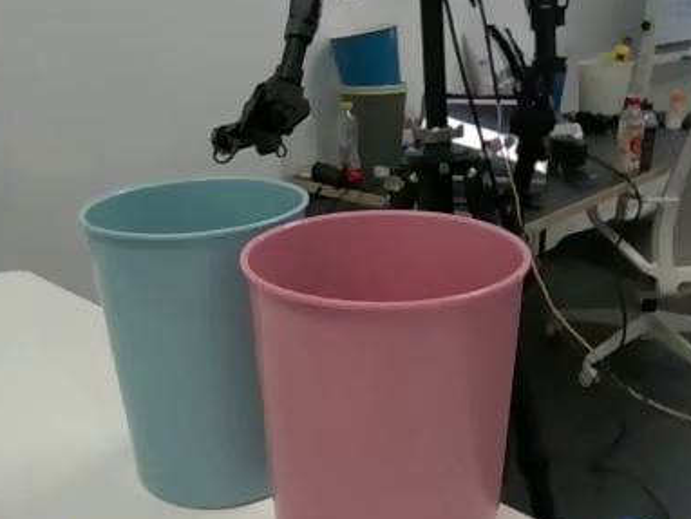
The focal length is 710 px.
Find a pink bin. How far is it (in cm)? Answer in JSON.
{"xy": [391, 431], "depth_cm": 36.8}
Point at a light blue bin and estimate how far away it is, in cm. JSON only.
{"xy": [189, 344], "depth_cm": 48.2}
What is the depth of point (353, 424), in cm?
37.0
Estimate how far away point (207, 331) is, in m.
0.48
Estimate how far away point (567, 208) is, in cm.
176.2
